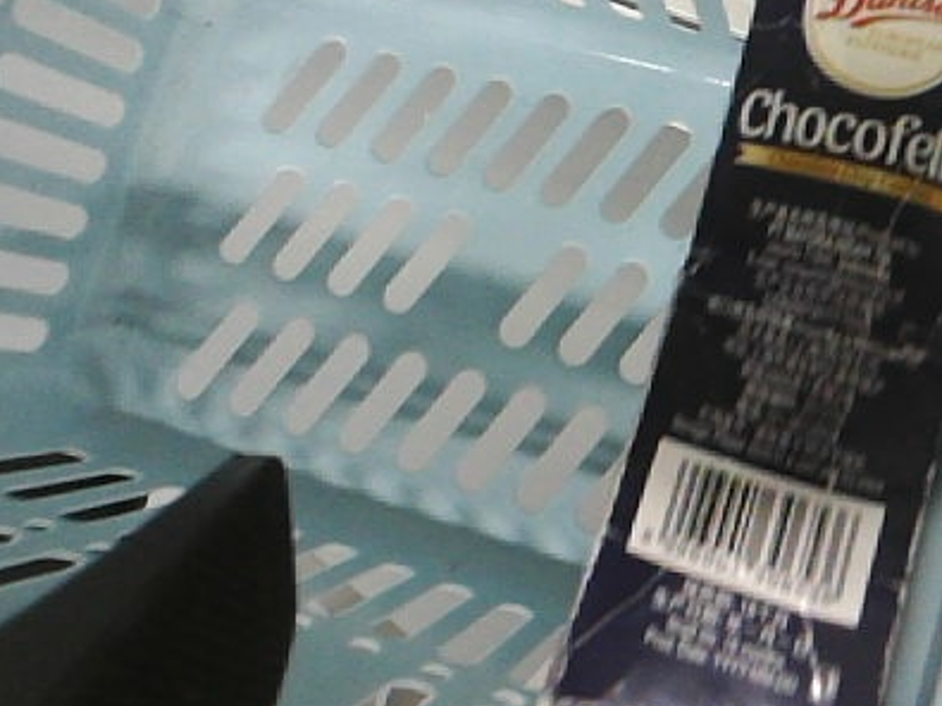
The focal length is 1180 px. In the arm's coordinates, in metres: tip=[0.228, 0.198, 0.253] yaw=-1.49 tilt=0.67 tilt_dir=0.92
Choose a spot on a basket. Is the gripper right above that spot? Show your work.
Basket: pixel (308, 34)
Going straight down, the gripper lands at: (774, 494)
Offset right in the picture ≈ -0.199 m
Offset up in the picture ≈ 0.103 m
Picture right, in the arm's axes = (cos(yaw), sin(yaw)) = (cos(-1.49), sin(-1.49)) = (0.081, -0.997)
Picture up, in the arm's axes = (-sin(yaw), cos(yaw)) = (0.997, 0.081)
Move = offset right * picture right + offset up * picture up = -0.199 * (0.081, -0.997) + 0.103 * (0.997, 0.081) = (0.087, 0.207) m
Goal = tip + move = (0.228, 0.198) + (0.087, 0.207) = (0.315, 0.405) m
Distance to move = sqrt(0.087^2 + 0.207^2) = 0.225 m
Lined up (within 0.02 m)? 0.225 >= 0.02, so no
